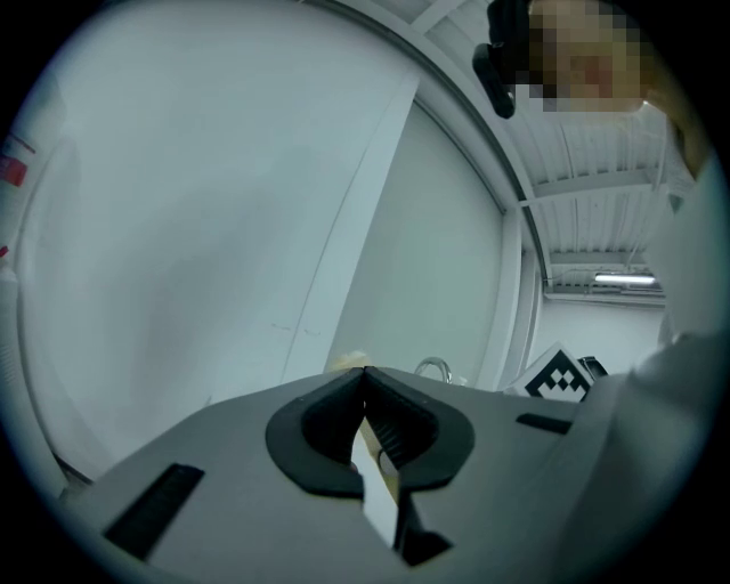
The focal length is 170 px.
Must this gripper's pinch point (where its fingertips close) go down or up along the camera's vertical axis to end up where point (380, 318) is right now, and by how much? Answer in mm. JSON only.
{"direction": "down", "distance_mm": 58}

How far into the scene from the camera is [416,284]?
739 millimetres

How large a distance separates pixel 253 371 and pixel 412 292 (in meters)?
0.628

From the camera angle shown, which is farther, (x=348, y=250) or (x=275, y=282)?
(x=348, y=250)

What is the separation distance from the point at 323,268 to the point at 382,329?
37.1cm

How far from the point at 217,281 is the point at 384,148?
59.2cm

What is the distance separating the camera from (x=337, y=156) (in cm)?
38.6

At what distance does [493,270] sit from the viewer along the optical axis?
1.223 m

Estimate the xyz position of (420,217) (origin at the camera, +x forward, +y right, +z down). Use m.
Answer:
(0.742, 0.260, -0.336)

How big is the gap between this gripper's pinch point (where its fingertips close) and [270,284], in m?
0.305

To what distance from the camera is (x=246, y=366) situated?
1.001 ft

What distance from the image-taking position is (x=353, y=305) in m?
0.584

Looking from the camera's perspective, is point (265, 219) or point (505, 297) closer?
point (265, 219)

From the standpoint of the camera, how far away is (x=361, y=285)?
597 millimetres

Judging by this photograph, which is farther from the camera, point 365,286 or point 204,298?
point 365,286

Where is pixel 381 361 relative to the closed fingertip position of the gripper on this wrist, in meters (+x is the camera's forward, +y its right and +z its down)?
(0.543, 0.061, 0.231)

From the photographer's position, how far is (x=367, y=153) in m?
0.432

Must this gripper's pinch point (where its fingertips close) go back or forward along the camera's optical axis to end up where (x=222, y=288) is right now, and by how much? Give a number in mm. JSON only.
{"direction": "forward", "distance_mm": 171}

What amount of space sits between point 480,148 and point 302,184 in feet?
4.624

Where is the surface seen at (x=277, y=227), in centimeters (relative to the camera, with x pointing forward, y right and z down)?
(33.1, -18.3, -13.2)

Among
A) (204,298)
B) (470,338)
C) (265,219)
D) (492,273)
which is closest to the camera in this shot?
(204,298)

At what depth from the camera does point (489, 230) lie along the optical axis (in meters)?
1.187

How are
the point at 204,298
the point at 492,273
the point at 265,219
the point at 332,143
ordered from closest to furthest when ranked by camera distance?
the point at 204,298, the point at 265,219, the point at 332,143, the point at 492,273

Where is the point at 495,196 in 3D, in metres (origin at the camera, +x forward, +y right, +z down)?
(1.246, 1.214, -0.860)

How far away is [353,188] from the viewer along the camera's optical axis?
0.414 m

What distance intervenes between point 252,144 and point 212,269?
29.5 cm

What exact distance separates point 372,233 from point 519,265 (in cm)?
155.1
